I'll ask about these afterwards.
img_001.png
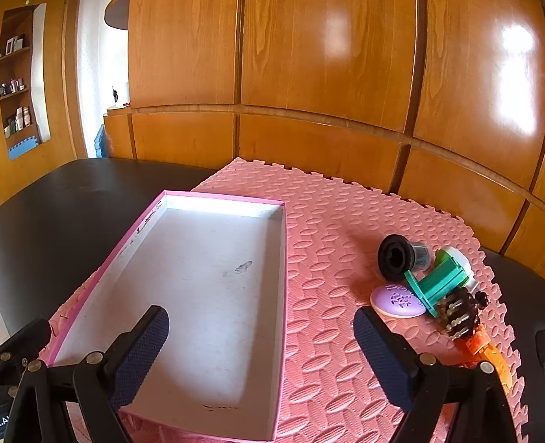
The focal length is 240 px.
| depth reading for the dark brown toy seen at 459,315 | 18.4 centimetres. |
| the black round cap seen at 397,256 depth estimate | 26.9 centimetres. |
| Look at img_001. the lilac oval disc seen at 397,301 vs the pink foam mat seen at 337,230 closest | The lilac oval disc. |
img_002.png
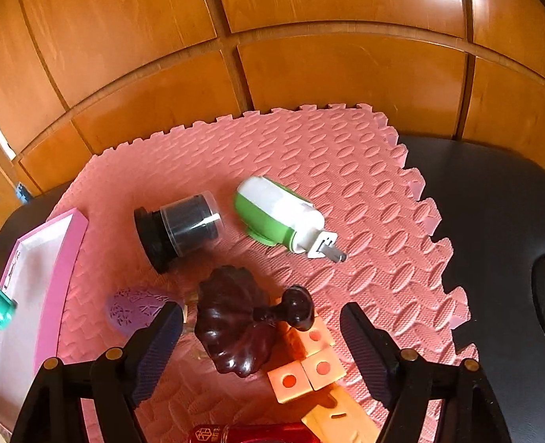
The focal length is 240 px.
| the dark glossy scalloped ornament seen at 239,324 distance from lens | 10.9 centimetres. |
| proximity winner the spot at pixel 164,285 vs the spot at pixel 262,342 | The spot at pixel 262,342. |
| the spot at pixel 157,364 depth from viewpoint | 7.1 centimetres. |
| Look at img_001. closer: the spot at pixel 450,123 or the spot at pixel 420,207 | The spot at pixel 450,123. |
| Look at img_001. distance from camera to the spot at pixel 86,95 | 123.4 centimetres. |
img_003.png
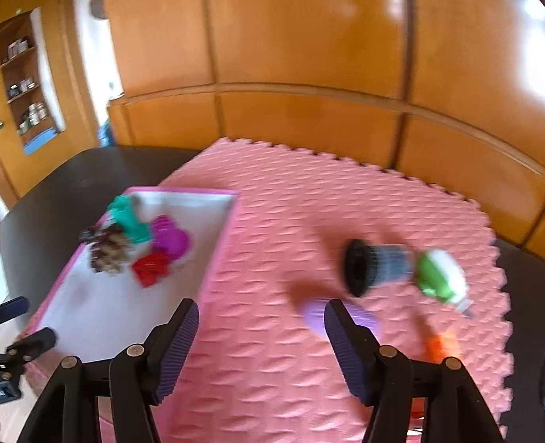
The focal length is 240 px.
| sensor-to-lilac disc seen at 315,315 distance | 19.0 centimetres. |
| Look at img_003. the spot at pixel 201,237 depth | 29.0 centimetres. |
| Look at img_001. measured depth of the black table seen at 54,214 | 38.3 centimetres. |
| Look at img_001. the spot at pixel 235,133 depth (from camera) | 55.1 centimetres. |
